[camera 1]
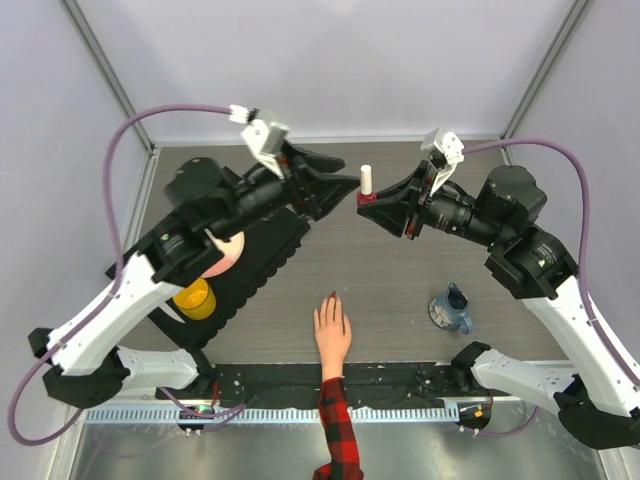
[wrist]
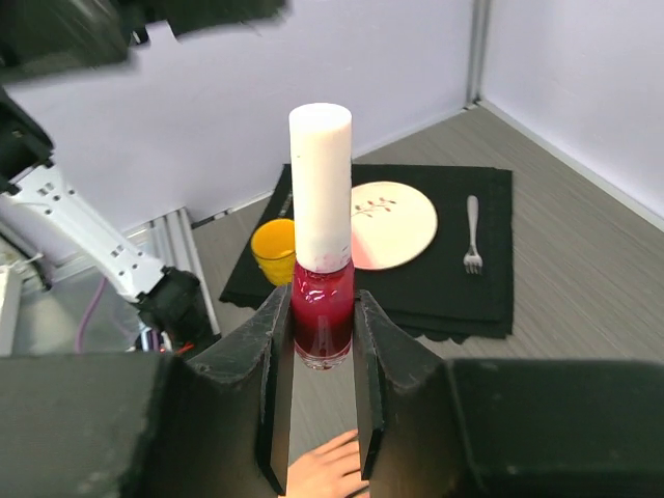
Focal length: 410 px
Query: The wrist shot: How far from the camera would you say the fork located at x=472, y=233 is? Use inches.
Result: Roughly 26.9 inches
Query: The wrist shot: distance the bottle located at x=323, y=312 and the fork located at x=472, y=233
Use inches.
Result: Roughly 24.2 inches
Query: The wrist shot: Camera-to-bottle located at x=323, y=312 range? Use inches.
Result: Roughly 4.7 inches
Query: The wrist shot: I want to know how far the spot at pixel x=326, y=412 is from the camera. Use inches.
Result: Roughly 21.7 inches
